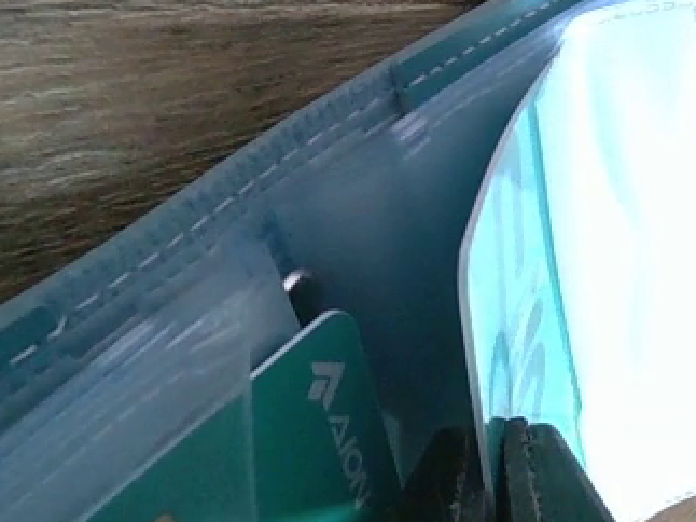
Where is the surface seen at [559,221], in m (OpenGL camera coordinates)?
(0.028, 0.005, -0.110)

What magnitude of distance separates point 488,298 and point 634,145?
0.035 meters

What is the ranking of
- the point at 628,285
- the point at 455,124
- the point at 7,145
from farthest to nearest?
1. the point at 628,285
2. the point at 455,124
3. the point at 7,145

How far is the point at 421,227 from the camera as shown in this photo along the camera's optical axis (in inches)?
3.86

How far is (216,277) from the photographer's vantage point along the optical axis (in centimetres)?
8.2

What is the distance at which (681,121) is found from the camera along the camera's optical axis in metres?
0.109

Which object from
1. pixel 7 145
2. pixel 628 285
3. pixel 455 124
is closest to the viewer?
pixel 7 145

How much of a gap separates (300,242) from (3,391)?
0.097ft

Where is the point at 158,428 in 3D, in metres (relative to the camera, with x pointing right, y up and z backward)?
(-0.016, -0.014, -0.079)

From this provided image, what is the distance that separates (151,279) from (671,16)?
72 millimetres

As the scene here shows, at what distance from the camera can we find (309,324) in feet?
0.292

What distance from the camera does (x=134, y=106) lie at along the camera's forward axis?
0.077m

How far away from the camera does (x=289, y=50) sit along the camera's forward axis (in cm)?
8.6

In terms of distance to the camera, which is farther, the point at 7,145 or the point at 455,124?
the point at 455,124

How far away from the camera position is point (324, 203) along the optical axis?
89mm

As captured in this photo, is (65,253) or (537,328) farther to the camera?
(537,328)

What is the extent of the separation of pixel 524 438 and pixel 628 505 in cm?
6.6

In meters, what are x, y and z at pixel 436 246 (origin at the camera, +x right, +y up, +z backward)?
(0.011, 0.002, -0.101)

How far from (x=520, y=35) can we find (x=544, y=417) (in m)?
0.051

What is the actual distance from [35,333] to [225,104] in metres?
0.026

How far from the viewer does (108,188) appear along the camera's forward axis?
0.255 ft

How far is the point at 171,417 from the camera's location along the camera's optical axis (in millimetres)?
79

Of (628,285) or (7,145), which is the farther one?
(628,285)
